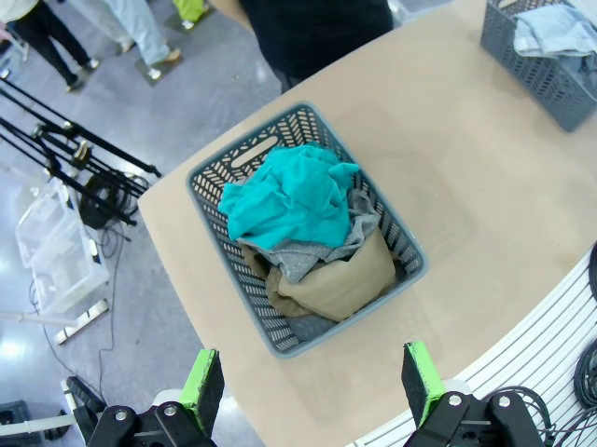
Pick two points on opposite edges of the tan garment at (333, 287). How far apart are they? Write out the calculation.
Physical size ≈ 13.7 cm
Opposite edges: (301, 304), (391, 258)
Size in the image = √((391 - 301)² + (304 - 258)²) = 101 px
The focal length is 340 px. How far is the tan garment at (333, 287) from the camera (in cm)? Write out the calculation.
Depth = focal length · physical size / size in the image = 340 · 13.7 / 101 = 46.1 cm
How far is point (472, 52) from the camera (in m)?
0.580
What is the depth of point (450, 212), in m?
0.514
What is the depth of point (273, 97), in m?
1.668
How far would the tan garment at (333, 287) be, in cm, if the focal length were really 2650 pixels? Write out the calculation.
Depth = focal length · physical size / size in the image = 2650 · 13.7 / 101 = 359.5 cm
